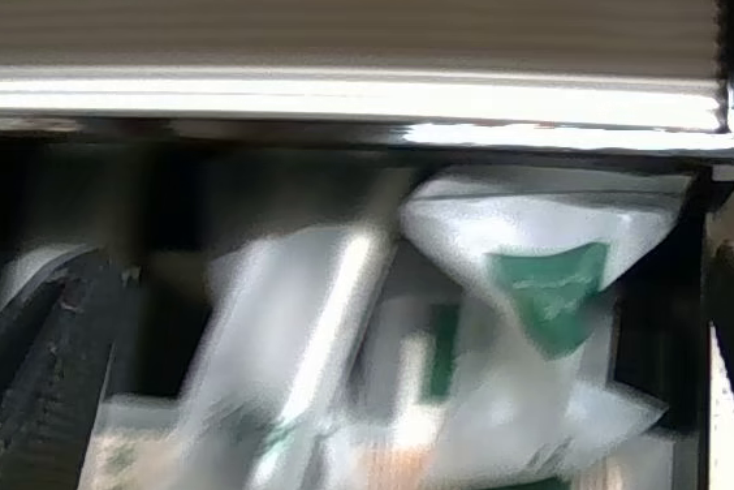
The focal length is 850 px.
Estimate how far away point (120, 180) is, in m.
0.261
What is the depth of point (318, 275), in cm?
22.5
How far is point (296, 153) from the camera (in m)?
0.240
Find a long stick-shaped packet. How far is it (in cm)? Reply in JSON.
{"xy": [294, 360], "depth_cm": 21.7}
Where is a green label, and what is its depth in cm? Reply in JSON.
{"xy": [540, 289], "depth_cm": 20.0}
